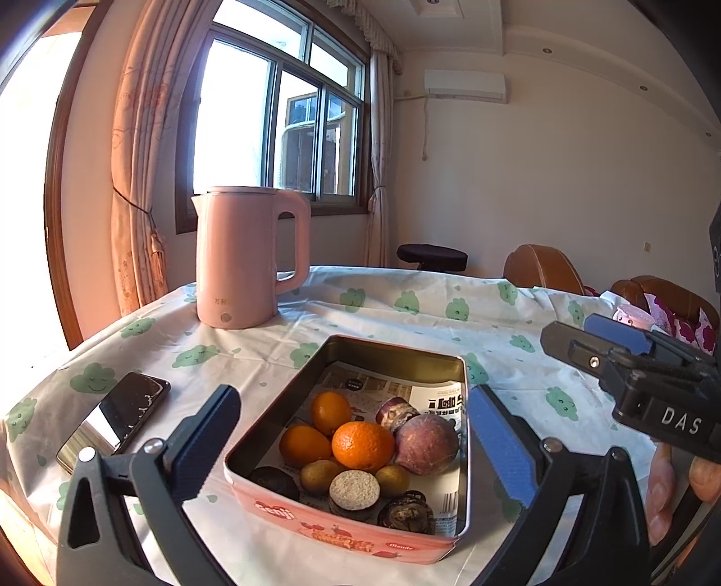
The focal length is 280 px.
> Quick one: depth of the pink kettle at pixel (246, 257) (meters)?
0.378 m
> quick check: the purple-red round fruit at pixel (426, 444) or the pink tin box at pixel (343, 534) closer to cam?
the pink tin box
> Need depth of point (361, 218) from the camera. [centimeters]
234.3 cm
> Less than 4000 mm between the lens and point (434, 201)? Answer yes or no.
yes
